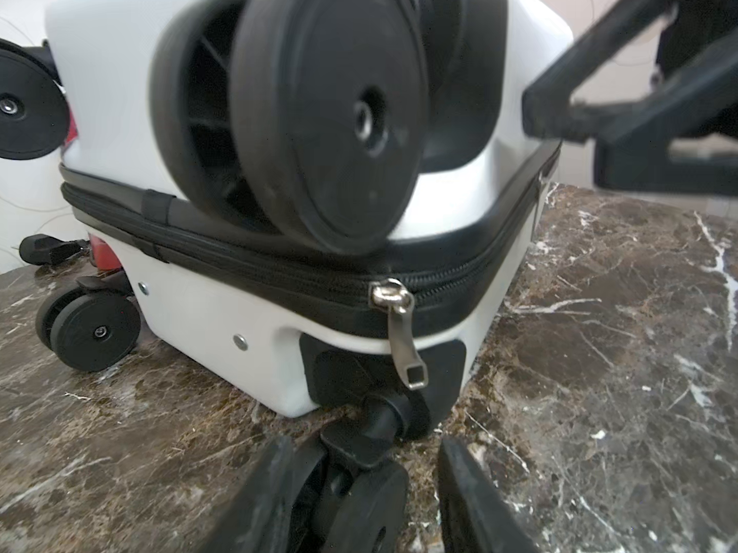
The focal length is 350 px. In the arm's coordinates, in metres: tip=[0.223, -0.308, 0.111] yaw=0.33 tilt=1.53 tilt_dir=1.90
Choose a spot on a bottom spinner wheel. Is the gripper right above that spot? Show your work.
Bottom spinner wheel: at (367, 512)
Spot straight below the gripper: below the image
Gap right in the image ≈ -0.001 m
Gap up in the image ≈ 0.012 m
Image right, in the arm's axes = (cos(yaw), sin(yaw)) = (cos(0.33), sin(0.33)) = (0.946, 0.324)
Image up, in the arm's axes = (-sin(yaw), cos(yaw)) = (-0.324, 0.946)
Move = gap right × image right + gap up × image up = -0.001 × (0.946, 0.324) + 0.012 × (-0.324, 0.946) = (-0.005, 0.011) m
New position = tip + move = (0.223, -0.308) + (-0.005, 0.011) = (0.218, -0.297) m
Distance to move = √((-0.005)² + 0.011²) = 0.012 m
Lined up (within 0.02 m)? 0.012 < 0.02, so yes
